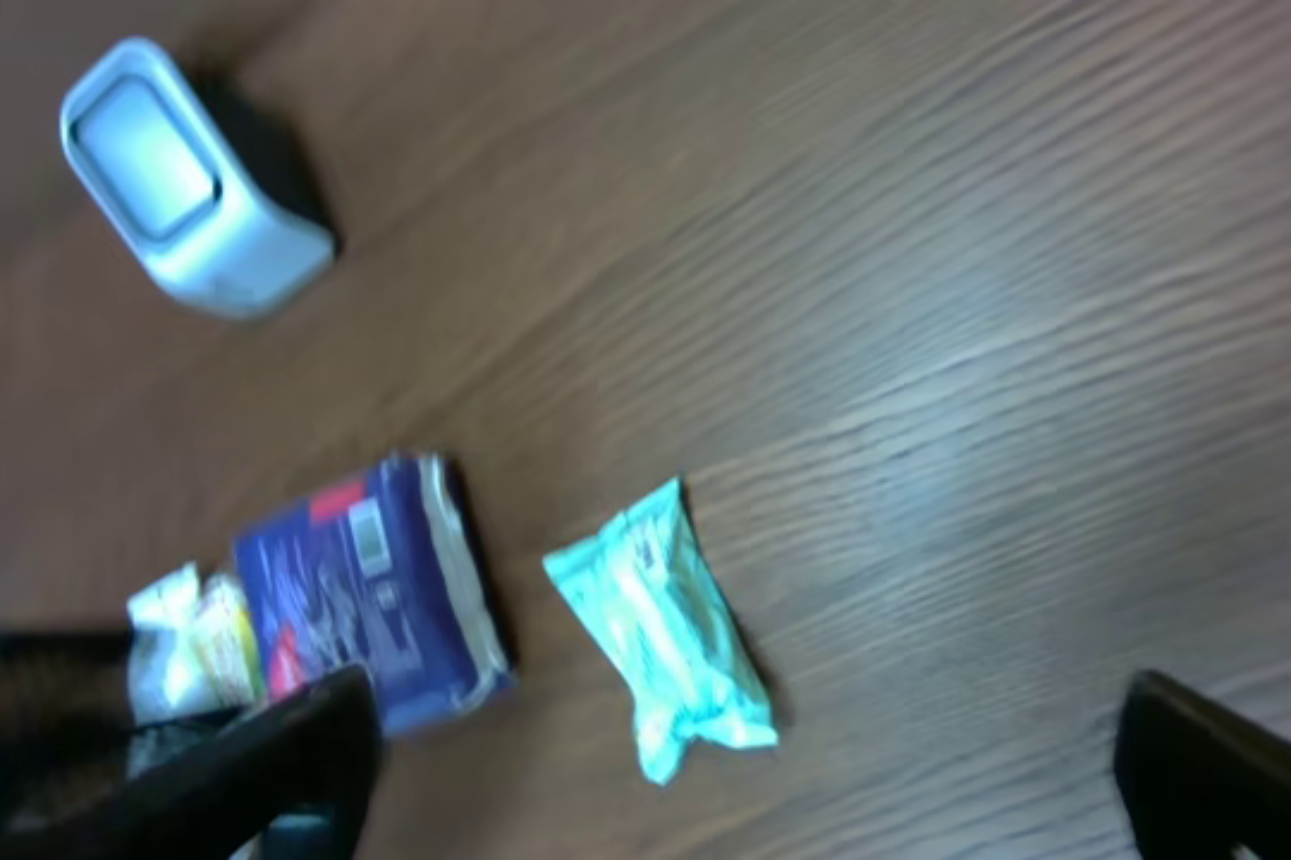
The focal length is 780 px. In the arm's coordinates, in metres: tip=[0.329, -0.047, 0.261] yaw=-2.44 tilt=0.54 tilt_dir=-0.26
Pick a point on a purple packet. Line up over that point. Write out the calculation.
Purple packet: pixel (359, 574)
Where the gripper would land: (941, 508)
Offset right in the image: about -0.283 m
Offset up in the image: about -0.041 m
Image right, in the arm's axes = (cos(yaw), sin(yaw)) = (cos(-2.44), sin(-2.44)) = (-0.764, -0.645)
Image up, in the arm's axes = (-sin(yaw), cos(yaw)) = (0.645, -0.764)
Move = offset right * image right + offset up * image up = -0.283 * (-0.764, -0.645) + (-0.041) * (0.645, -0.764) = (0.190, 0.214) m
Goal = tip + move = (0.329, -0.047) + (0.190, 0.214) = (0.519, 0.167) m
Distance to move = sqrt(0.190^2 + 0.214^2) = 0.286 m
Lined up before moving (within 0.02 m)? 0.286 >= 0.02, so no
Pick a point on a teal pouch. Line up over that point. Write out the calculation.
Teal pouch: pixel (632, 576)
Where the gripper would land: (941, 508)
Offset right in the image: about -0.144 m
Offset up in the image: about -0.038 m
Image right, in the arm's axes = (cos(yaw), sin(yaw)) = (cos(-2.44), sin(-2.44)) = (-0.764, -0.645)
Image up, in the arm's axes = (-sin(yaw), cos(yaw)) = (0.645, -0.764)
Move = offset right * image right + offset up * image up = -0.144 * (-0.764, -0.645) + (-0.038) * (0.645, -0.764) = (0.086, 0.122) m
Goal = tip + move = (0.329, -0.047) + (0.086, 0.122) = (0.415, 0.075) m
Distance to move = sqrt(0.086^2 + 0.122^2) = 0.149 m
Lined up before moving (within 0.02 m)? 0.149 >= 0.02, so no
